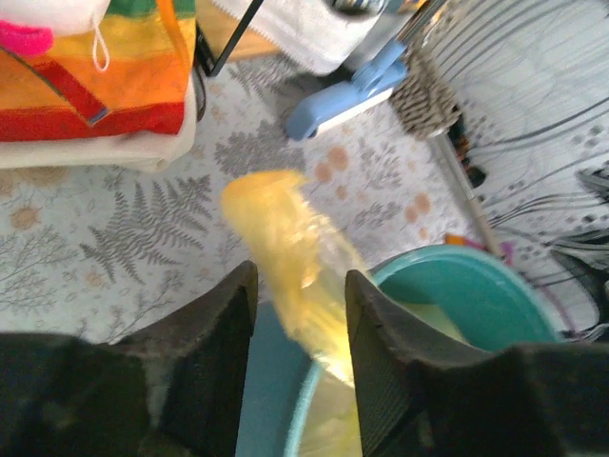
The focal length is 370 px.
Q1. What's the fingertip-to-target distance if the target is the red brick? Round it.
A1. Not in view.

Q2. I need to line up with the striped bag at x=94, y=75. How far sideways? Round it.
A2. Left 20 centimetres.

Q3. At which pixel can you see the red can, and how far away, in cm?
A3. Not visible.

